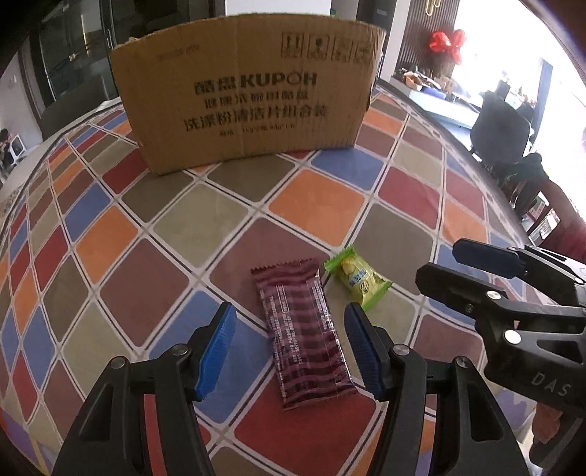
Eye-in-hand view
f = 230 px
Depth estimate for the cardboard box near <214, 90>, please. around 5.6 inches
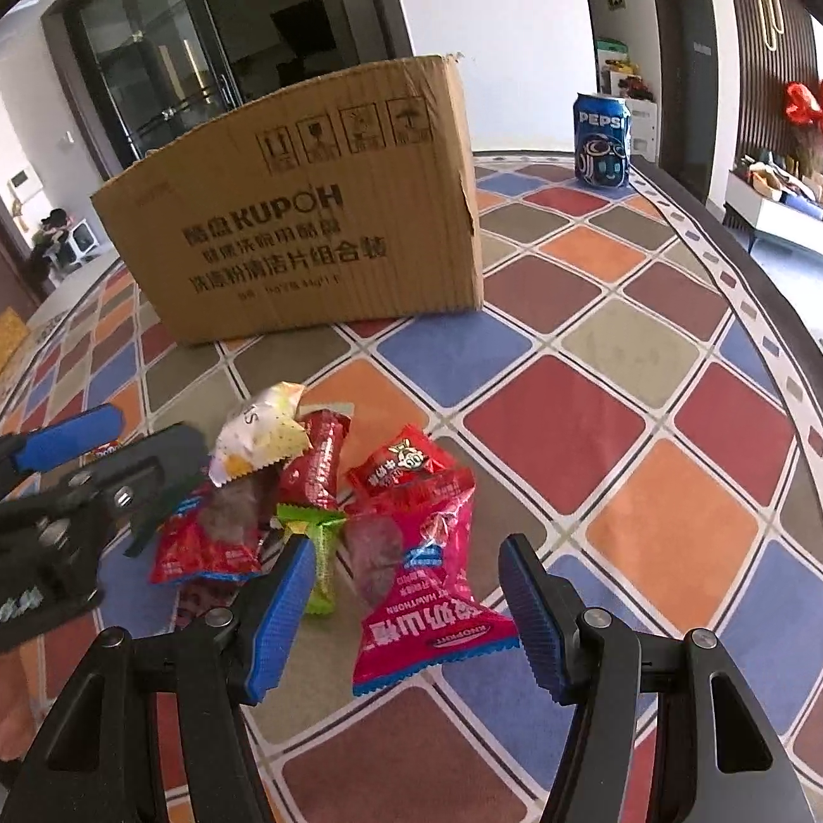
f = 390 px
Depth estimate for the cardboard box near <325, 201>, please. around 6.5 inches
